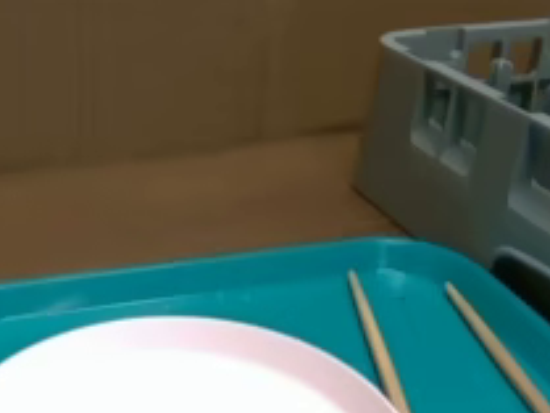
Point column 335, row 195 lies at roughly 60.5 centimeters from the camera.
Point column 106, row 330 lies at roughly 39.0 centimeters from the camera.
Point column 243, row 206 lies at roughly 58.2 centimeters from the camera.
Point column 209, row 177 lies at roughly 61.9 centimeters from the camera.
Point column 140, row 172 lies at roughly 62.1 centimeters from the camera.
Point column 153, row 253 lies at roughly 51.1 centimeters from the camera.
